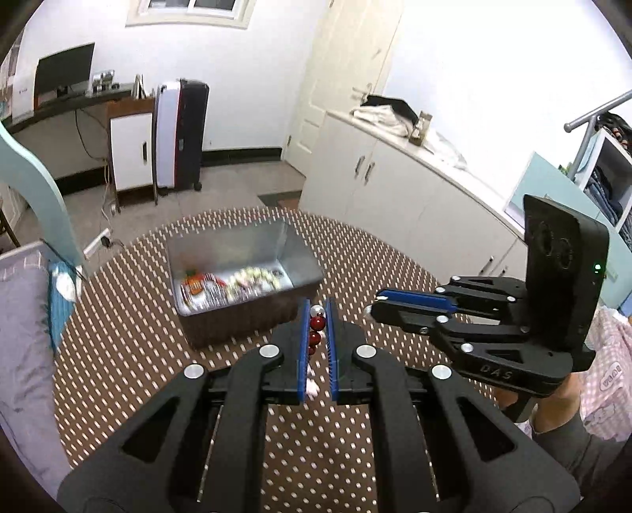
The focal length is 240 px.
Measured from the camera, the closer of the bench located at (130, 355) and the rectangular metal tin located at (241, 276) is the bench.
Point (164, 68) lies at roughly 1.21 m from the camera.
Point (247, 307) has a depth from the camera of 0.20 m.
Taking depth into account, the rectangular metal tin located at (241, 276) and the bench located at (130, 355) are 0.16 m apart.
